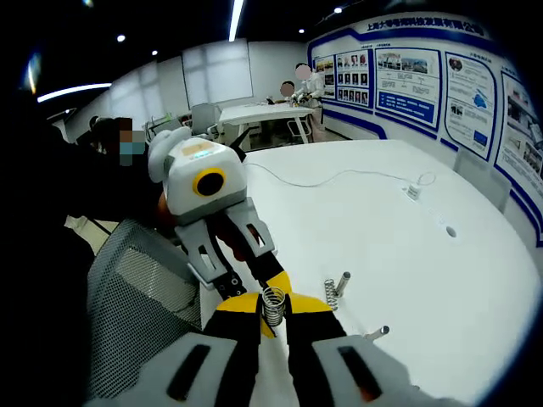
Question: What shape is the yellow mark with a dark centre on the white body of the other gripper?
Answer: Round, like a ring

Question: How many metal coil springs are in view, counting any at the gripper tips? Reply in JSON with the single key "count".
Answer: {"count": 2}

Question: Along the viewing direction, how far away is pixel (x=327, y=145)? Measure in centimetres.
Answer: Around 77.7 centimetres.

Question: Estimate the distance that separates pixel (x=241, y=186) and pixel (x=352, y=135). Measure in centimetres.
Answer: Looks like 362.6 centimetres.

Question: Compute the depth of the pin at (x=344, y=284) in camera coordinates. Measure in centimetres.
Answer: It's about 21.8 centimetres away.

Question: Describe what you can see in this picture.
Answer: Two grippers with yellow tips meet at a metal coil over a white table with small metal parts on it, in a room with a mesh chair, a desk at the back and blue-and-white display panels along the wall.

